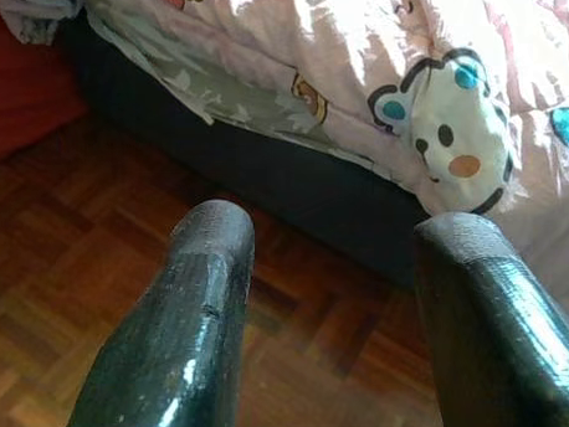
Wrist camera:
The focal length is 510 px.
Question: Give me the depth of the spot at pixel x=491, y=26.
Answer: 62.7 centimetres

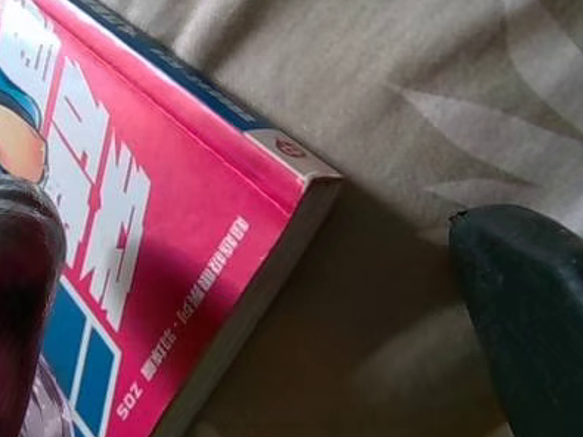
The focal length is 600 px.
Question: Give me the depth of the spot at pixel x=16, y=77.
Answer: 14.2 centimetres

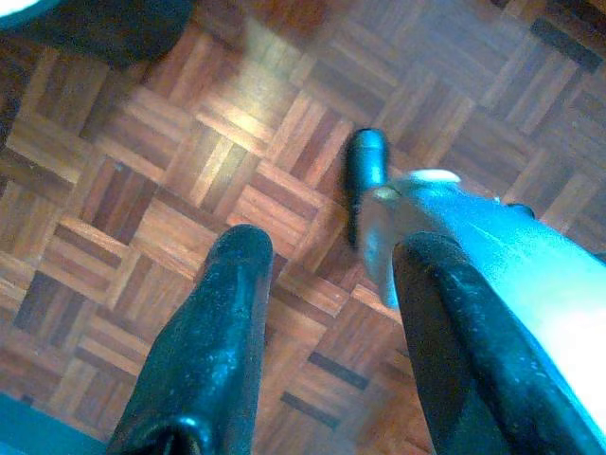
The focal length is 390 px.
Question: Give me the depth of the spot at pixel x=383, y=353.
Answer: 69.9 centimetres

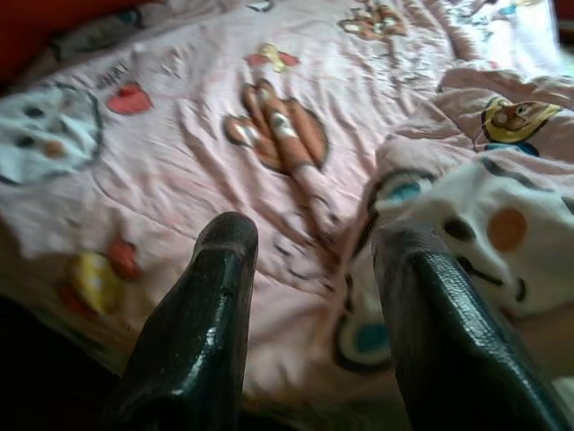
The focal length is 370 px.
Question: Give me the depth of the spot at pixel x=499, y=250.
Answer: 25.8 centimetres

